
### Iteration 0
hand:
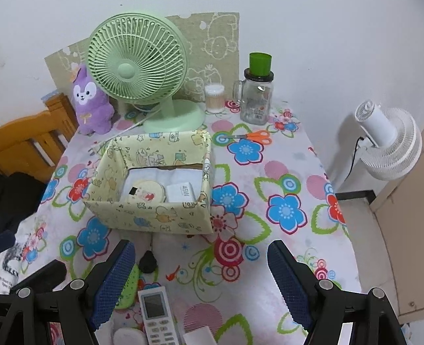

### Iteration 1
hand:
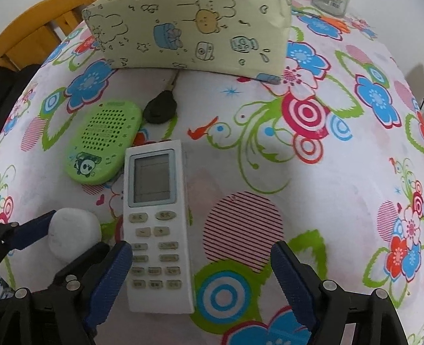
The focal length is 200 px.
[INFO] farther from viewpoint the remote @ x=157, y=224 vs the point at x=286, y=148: point at x=286, y=148
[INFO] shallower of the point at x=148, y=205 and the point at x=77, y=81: point at x=148, y=205
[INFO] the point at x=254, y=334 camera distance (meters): 0.108
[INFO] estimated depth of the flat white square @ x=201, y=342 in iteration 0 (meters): 0.199
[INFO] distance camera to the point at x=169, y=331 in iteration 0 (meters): 0.213
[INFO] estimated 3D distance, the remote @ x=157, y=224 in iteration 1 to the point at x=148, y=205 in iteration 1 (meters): 0.014
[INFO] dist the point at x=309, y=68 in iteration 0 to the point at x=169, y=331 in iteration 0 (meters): 0.742
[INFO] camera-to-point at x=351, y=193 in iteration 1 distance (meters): 0.142
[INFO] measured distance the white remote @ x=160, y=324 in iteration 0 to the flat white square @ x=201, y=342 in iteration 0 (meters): 0.065
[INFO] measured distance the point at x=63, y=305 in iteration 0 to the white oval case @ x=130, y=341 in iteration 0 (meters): 0.249
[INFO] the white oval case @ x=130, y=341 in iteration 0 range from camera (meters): 0.197
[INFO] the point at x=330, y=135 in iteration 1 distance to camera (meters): 0.163
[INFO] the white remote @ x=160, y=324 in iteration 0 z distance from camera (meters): 0.219
